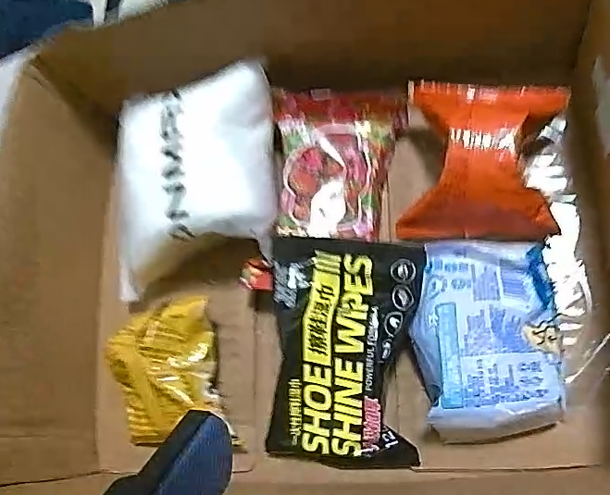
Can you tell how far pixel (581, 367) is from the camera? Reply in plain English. Approximately 27.3 cm.
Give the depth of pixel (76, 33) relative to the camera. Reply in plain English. 30.8 cm or so.
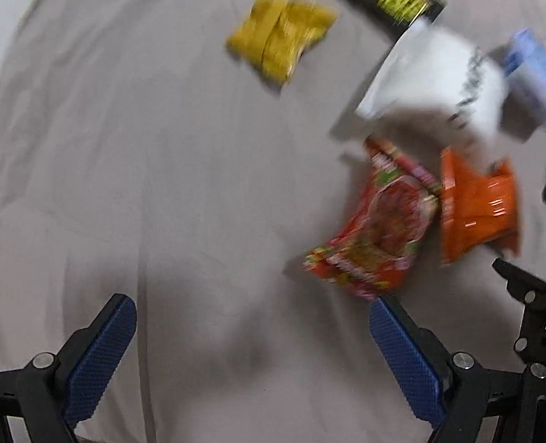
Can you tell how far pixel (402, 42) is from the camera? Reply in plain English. Approximately 20.2 cm.
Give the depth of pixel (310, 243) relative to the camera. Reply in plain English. 23.9 cm or so.
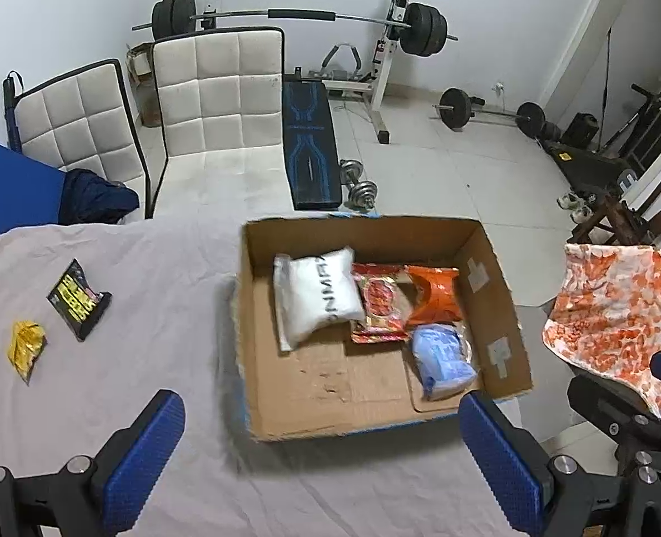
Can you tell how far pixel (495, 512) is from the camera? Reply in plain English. Approximately 35.5 cm.
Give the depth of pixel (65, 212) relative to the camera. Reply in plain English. 78.7 cm or so.
